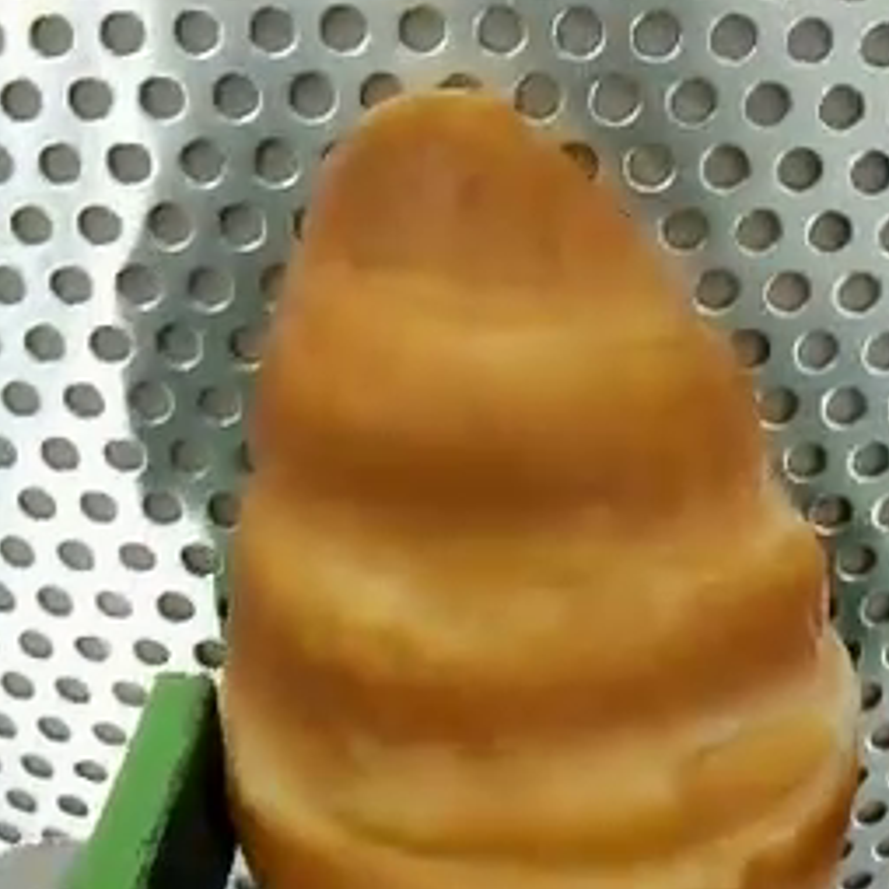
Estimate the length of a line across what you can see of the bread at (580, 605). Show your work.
Physical span ≈ 6.3 cm
Endpoints: (217, 692), (823, 548)
Span in pixels = √((823 - 217)² + (692 - 548)²) = 623 px
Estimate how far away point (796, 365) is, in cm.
14.3
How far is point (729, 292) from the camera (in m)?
0.14
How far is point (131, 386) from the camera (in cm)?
14.0
